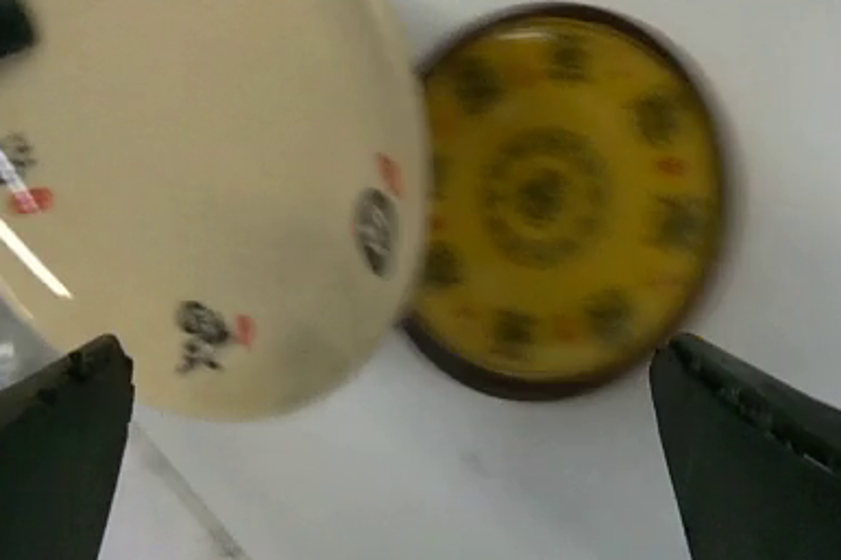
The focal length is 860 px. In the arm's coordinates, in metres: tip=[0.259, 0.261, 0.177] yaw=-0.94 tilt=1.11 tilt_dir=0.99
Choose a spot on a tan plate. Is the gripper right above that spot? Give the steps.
Tan plate: at (184, 179)
Where the gripper would land: (690, 352)
Gap right in the image ≈ -0.071 m
Gap up in the image ≈ 0.042 m
Image right, in the arm's axes = (cos(yaw), sin(yaw)) = (cos(-0.94), sin(-0.94)) = (0.590, -0.808)
Image up, in the arm's axes = (-sin(yaw), cos(yaw)) = (0.808, 0.590)
Move = gap right × image right + gap up × image up = -0.071 × (0.590, -0.808) + 0.042 × (0.808, 0.590) = (-0.008, 0.082) m
New position = tip + move = (0.259, 0.261) + (-0.008, 0.082) = (0.251, 0.343) m
Length of the move = √((-0.008)² + 0.082²) = 0.082 m
Lined up (within 0.02 m)? 0.082 ≥ 0.02, so no
